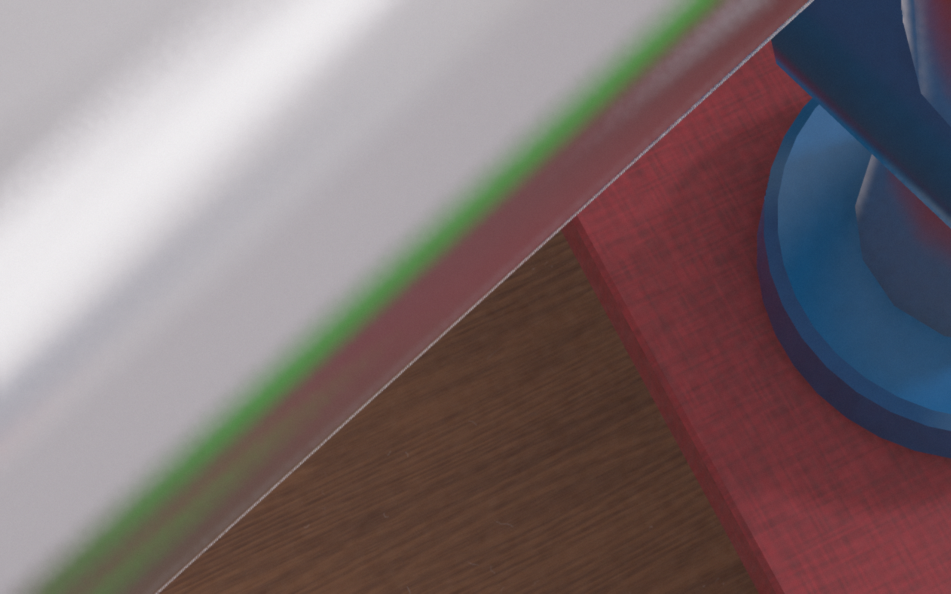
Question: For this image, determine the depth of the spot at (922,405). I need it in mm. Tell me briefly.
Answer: Its depth is about 736mm.

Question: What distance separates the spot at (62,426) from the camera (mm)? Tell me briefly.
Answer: About 250mm from the camera.

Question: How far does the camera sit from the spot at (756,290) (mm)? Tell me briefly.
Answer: It's roughly 787mm from the lens.

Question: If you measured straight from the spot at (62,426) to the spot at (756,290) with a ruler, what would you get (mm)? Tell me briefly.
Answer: Straight line: 554mm.

